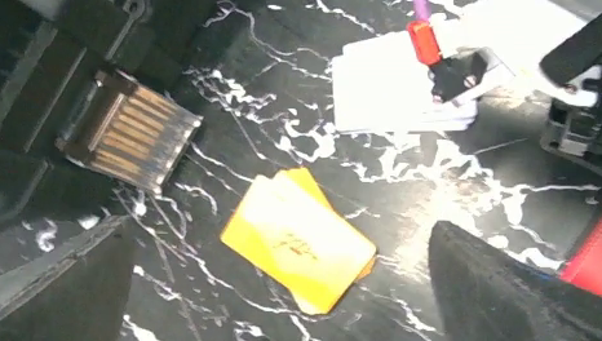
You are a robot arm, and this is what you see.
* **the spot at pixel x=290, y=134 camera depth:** 15.8 in.
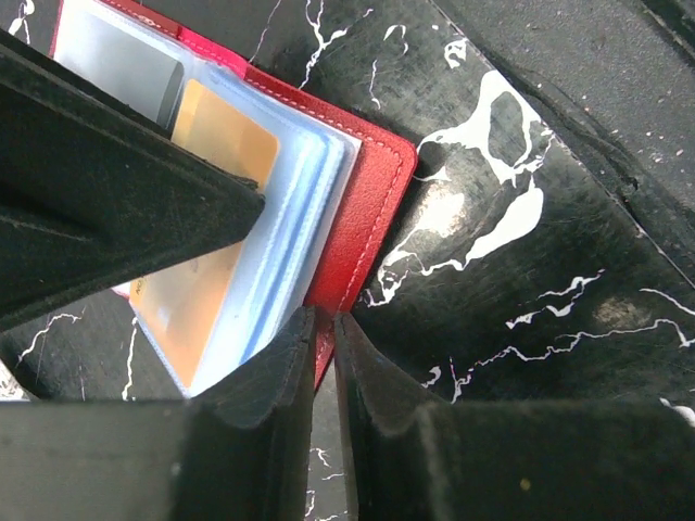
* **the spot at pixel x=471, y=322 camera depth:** 5.4 in.
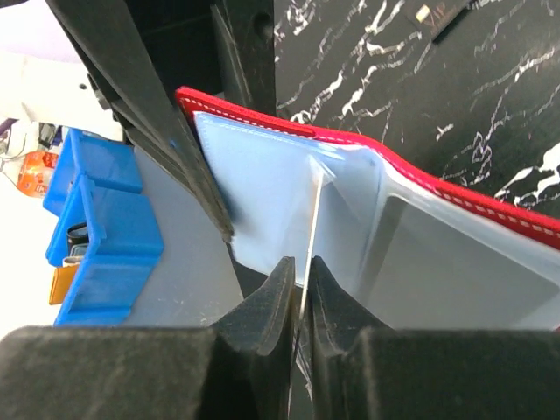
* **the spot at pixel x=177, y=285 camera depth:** 22.6 in.
